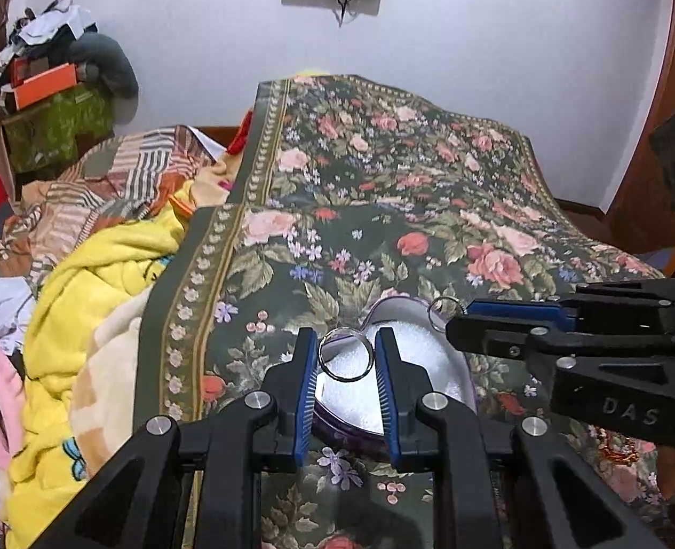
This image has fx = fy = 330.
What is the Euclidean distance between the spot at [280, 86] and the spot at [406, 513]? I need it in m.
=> Around 0.678 meters.
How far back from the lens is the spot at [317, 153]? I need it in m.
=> Maybe 0.523 meters.
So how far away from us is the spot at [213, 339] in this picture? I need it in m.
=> I'd estimate 0.202 meters.
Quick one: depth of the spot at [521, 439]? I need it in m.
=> That's 0.062 meters.
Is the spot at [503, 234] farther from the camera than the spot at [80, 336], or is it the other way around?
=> the spot at [503, 234]
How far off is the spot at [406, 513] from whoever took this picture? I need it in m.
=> The spot at [406, 513] sits about 0.135 meters away.
